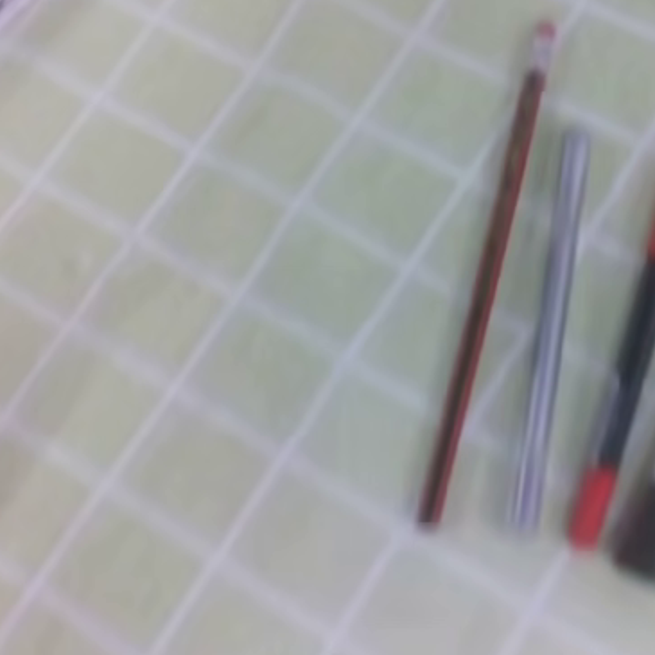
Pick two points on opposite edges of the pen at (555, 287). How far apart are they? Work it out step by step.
Real size ≈ 13.5 cm
Endpoints: (523, 530), (577, 129)
Size in pixels = sqrt((577 - 523)^2 + (530 - 129)^2) = 405 px
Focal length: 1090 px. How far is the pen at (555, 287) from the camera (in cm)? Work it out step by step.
Distance from the camera = focal length * real size / size in pixels = 1090 * 13.5 / 405 = 36.3 cm
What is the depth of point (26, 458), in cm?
36.8
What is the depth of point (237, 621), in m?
0.34
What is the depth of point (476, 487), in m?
0.34
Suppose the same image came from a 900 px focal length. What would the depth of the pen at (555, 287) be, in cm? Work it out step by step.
Distance from the camera = focal length * real size / size in pixels = 900 * 13.5 / 405 = 30.0 cm
